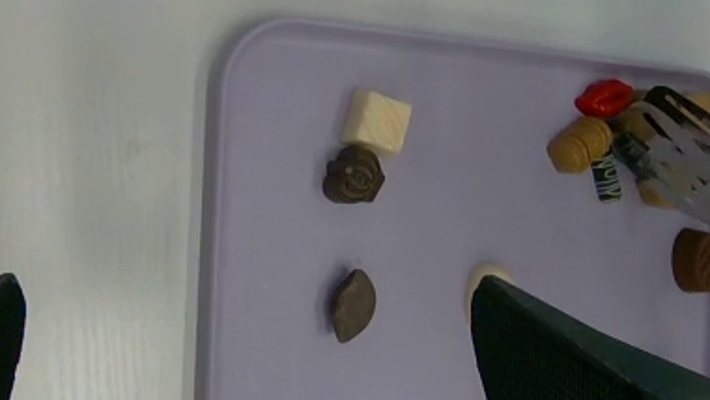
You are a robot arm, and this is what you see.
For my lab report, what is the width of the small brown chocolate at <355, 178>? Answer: 1.0 inches
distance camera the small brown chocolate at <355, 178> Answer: 12.7 inches
